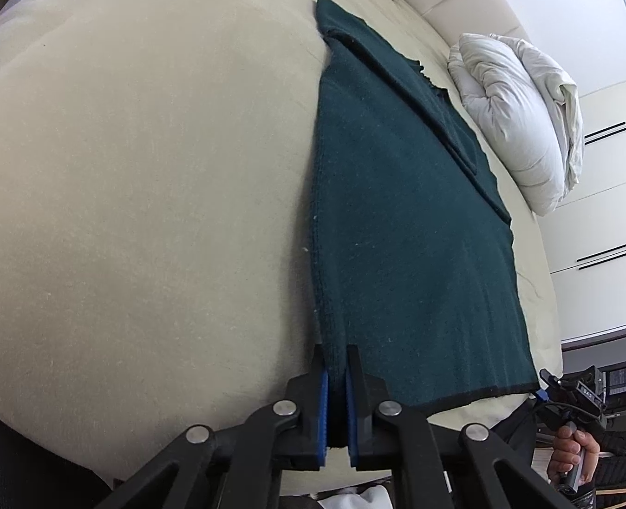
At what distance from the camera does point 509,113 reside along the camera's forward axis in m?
0.574

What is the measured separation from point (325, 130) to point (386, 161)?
6.2 cm

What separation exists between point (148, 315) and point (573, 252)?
2.257 meters

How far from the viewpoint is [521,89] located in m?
0.553

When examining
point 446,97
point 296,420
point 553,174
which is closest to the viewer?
point 296,420

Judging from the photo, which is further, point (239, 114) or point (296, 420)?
point (239, 114)

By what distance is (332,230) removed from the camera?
6.22 inches

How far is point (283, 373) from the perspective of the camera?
11.8 centimetres

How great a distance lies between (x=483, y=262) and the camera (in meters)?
0.296

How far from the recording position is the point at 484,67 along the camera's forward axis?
2.103 ft

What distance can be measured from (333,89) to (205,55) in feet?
0.370

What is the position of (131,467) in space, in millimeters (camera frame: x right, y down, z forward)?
(-69, 74, 66)

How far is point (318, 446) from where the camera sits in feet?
0.215

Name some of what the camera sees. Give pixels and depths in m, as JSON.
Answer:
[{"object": "green garment", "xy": [407, 234], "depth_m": 0.204}, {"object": "bed", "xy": [124, 188], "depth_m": 0.097}]

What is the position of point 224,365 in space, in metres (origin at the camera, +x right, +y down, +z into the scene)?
(-0.036, 0.043, 0.103)

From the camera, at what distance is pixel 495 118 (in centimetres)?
61.4

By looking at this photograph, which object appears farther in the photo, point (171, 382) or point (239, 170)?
point (239, 170)

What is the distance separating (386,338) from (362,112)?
0.188 metres
